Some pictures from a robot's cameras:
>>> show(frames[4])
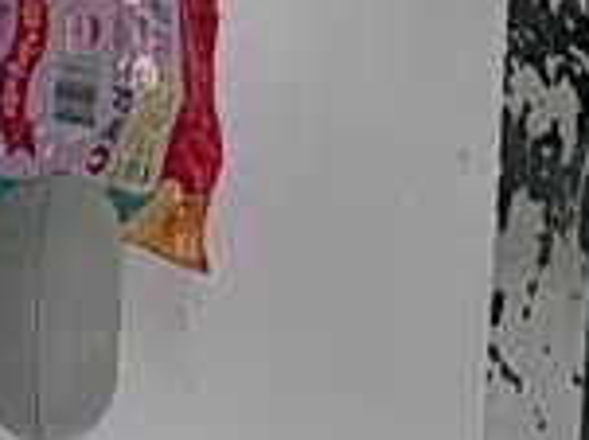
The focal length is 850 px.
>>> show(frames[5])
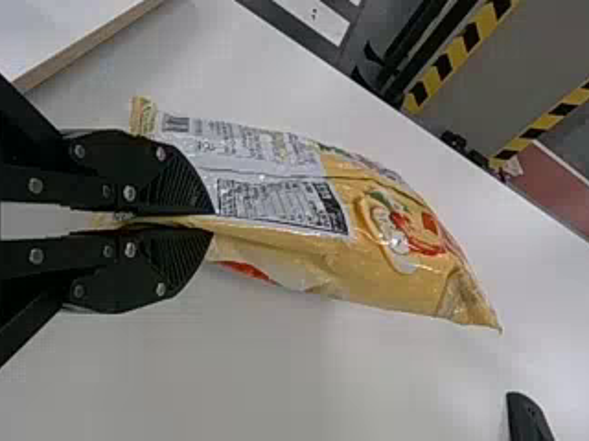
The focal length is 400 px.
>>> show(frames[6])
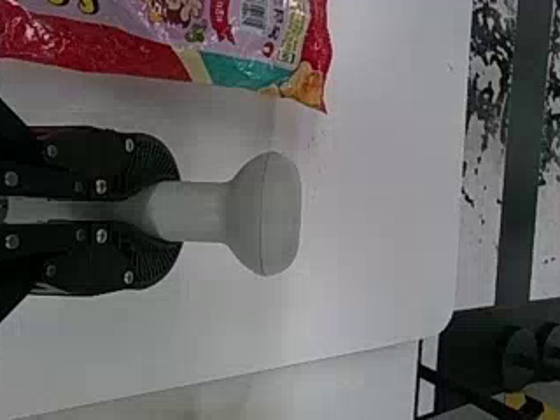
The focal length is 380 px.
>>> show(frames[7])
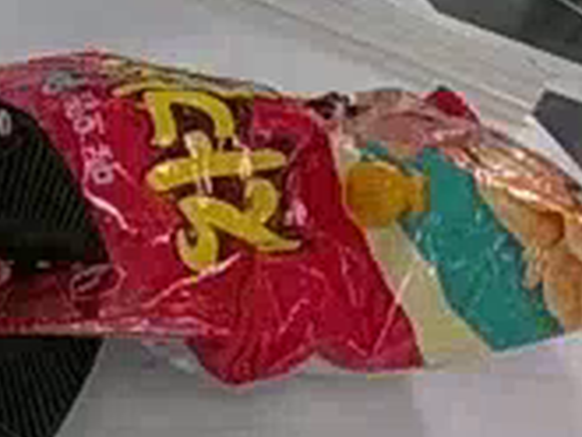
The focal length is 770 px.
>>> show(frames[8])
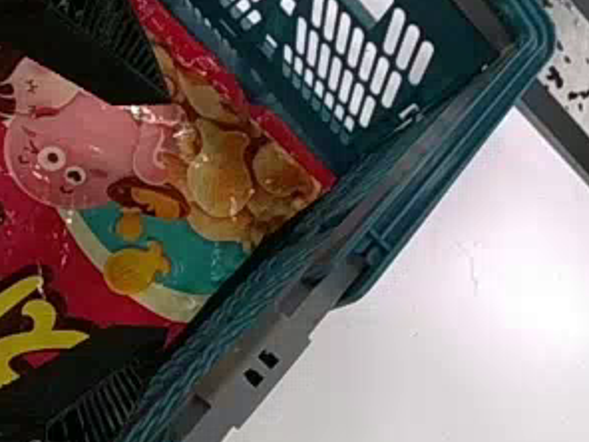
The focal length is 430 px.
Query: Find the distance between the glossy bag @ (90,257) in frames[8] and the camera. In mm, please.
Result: Maybe 220 millimetres.
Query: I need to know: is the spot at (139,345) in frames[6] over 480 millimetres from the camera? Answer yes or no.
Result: No
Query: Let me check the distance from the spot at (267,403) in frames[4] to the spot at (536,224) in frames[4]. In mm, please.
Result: Around 1580 millimetres.
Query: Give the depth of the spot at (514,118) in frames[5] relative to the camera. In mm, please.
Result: The camera is 2048 millimetres from the spot at (514,118) in frames[5].
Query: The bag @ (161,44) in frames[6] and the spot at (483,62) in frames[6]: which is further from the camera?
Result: I think the spot at (483,62) in frames[6].
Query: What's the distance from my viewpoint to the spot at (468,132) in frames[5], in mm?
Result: 2189 millimetres or so.
